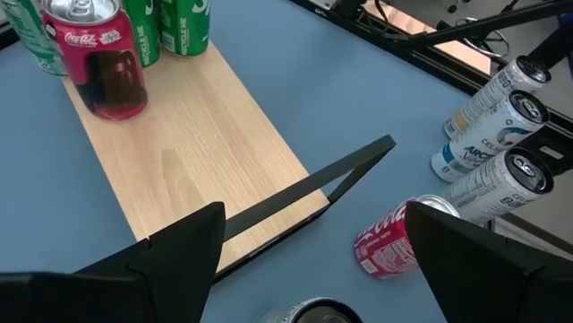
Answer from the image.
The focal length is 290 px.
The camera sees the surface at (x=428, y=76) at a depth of 0.611 meters.
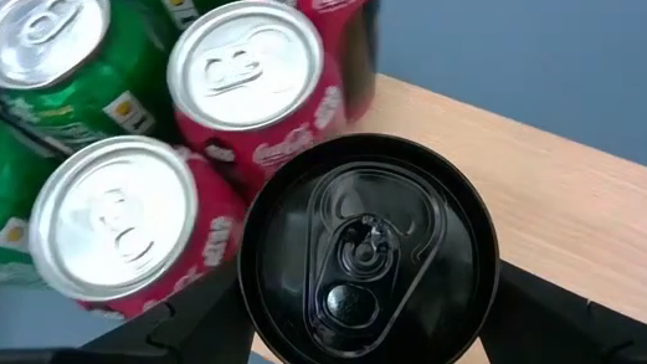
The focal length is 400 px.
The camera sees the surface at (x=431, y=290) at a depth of 0.088 meters.
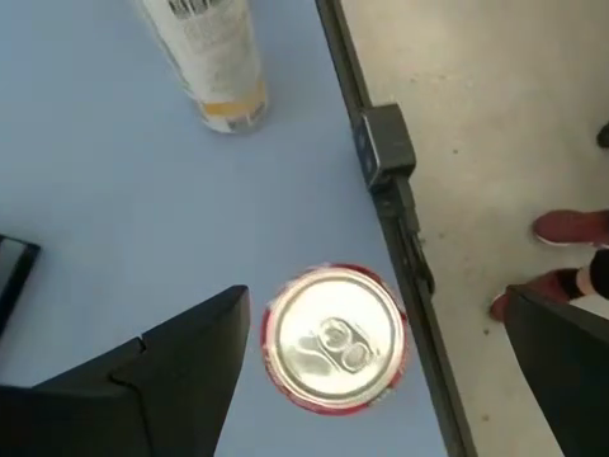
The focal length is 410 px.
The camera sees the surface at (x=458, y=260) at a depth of 1.048 meters.
